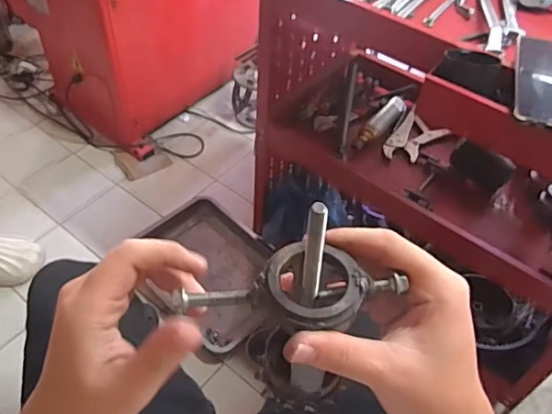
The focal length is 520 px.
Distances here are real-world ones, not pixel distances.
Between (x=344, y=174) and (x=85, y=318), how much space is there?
0.80 m

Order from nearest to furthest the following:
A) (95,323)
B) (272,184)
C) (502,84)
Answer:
(95,323)
(502,84)
(272,184)

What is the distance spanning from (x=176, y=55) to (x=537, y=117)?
123.2cm

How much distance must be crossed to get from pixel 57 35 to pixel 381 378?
1.42 m

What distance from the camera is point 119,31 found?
151.0cm

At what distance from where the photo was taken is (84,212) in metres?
1.33

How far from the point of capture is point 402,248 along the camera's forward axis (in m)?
0.26

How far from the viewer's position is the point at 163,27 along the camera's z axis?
1566 mm

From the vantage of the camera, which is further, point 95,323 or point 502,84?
point 502,84

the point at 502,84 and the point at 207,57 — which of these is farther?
the point at 207,57

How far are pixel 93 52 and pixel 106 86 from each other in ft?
0.31

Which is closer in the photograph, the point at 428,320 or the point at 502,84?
the point at 428,320

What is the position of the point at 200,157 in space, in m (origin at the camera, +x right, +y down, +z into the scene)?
(-0.222, -0.141, 1.487)

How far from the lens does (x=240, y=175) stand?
1424 mm

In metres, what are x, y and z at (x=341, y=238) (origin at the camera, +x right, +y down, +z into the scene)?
(0.033, 0.017, 0.272)

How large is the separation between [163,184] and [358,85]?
22.65 inches

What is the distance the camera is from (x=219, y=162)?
4.823 feet

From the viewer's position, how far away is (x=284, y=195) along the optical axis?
1230 millimetres

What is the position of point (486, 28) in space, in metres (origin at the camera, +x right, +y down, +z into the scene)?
(0.302, -0.257, 0.794)

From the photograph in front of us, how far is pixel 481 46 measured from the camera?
0.76 m

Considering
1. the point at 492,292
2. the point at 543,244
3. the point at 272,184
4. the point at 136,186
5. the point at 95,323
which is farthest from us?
the point at 136,186

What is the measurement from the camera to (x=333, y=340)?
242 mm

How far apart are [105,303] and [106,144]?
136.7 centimetres
